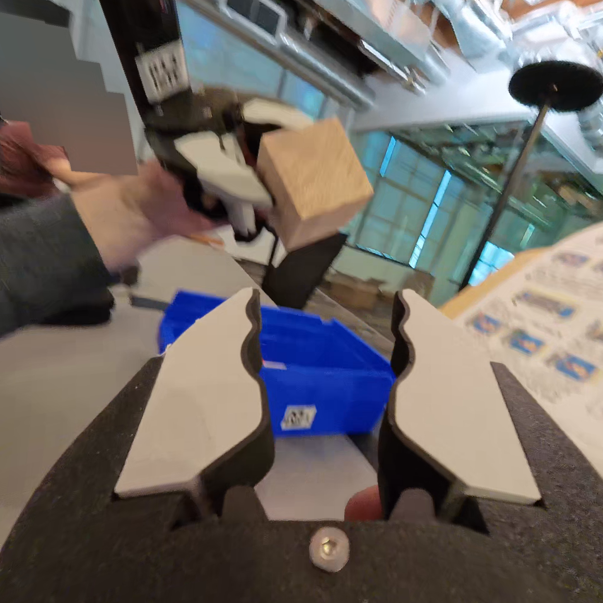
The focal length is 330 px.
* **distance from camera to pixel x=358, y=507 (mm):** 319
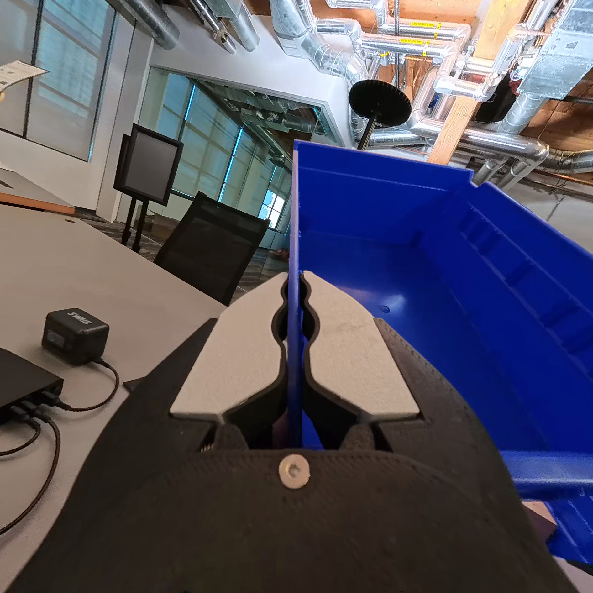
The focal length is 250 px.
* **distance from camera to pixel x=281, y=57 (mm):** 2953
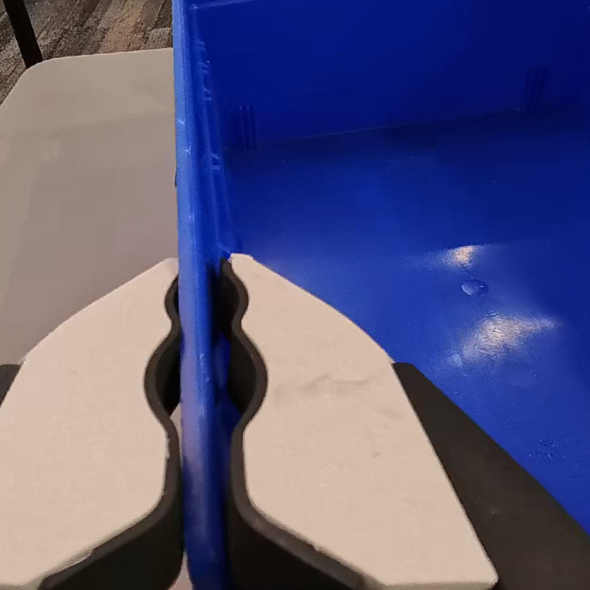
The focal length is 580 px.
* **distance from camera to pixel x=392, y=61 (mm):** 315
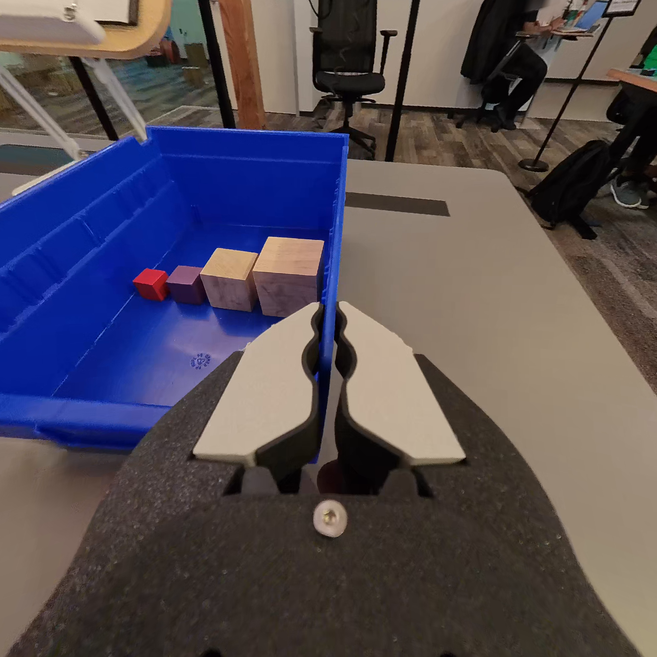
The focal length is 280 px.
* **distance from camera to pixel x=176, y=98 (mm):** 3827
